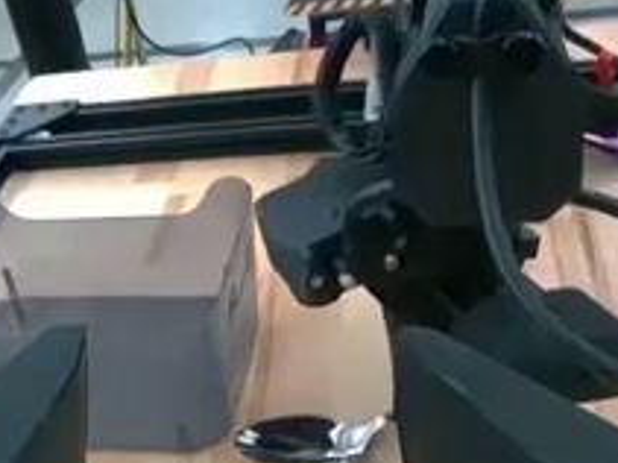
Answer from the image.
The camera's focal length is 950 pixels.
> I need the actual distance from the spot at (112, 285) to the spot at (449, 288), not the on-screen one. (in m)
0.260 meters
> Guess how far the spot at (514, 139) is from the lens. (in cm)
30.2 centimeters
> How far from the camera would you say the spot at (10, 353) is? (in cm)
44.1 centimeters
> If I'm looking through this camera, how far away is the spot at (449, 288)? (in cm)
37.6 centimeters
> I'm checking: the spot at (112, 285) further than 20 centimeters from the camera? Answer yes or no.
yes
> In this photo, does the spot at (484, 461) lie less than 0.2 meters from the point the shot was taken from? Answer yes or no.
yes
